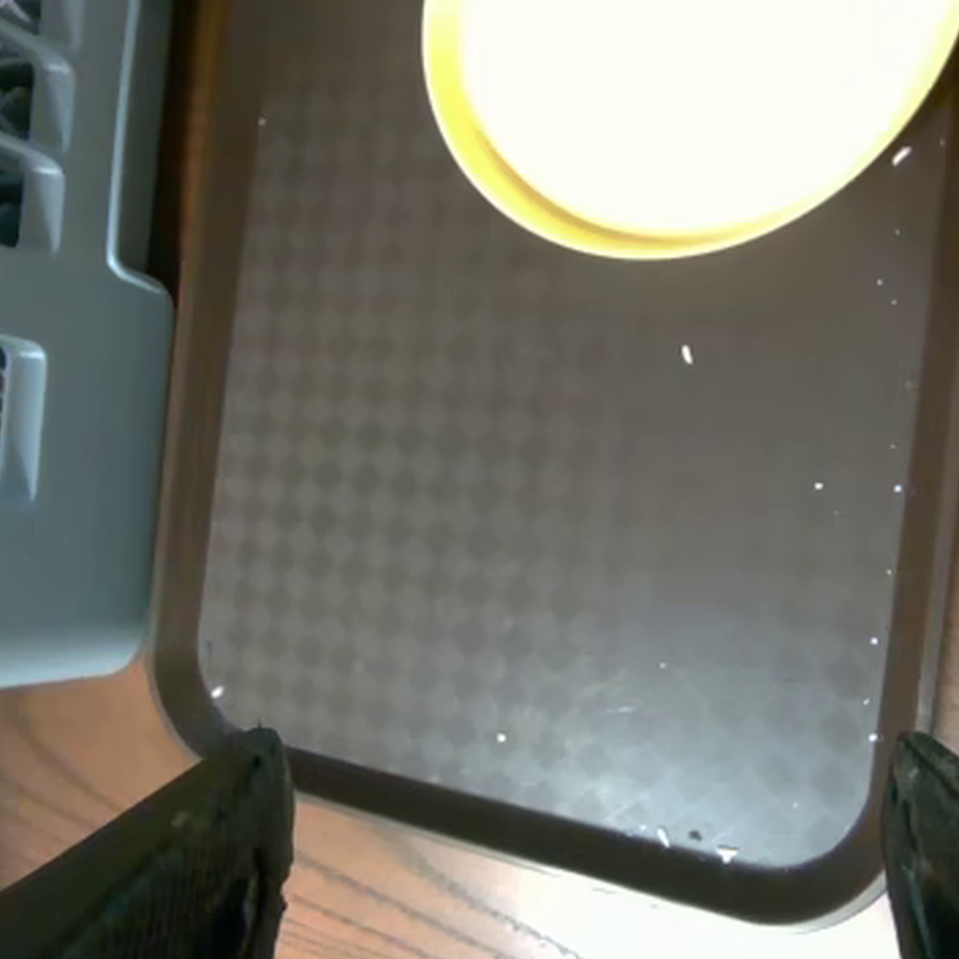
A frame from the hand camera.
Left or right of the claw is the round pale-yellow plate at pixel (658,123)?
Right

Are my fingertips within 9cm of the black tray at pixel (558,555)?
No

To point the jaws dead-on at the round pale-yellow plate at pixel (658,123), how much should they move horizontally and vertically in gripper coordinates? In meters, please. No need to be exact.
Right by 0.03m and up by 0.06m

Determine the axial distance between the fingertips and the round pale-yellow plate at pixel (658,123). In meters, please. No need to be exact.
0.26m

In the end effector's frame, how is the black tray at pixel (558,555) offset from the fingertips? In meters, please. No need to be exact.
Left by 0.01m, down by 0.08m and forward by 0.21m

